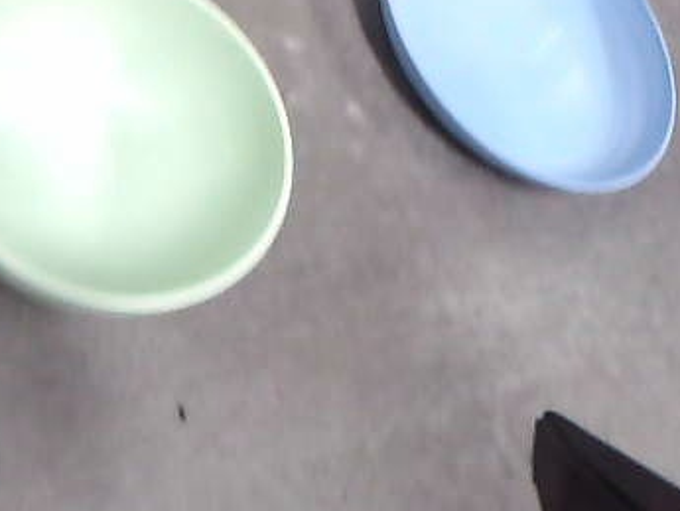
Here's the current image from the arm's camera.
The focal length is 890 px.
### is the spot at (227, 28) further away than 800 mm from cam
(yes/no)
No.

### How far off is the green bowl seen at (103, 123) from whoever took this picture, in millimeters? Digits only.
355

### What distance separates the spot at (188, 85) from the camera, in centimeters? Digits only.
35.6

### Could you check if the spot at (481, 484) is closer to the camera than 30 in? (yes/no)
Yes.

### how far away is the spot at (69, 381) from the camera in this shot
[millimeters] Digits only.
323

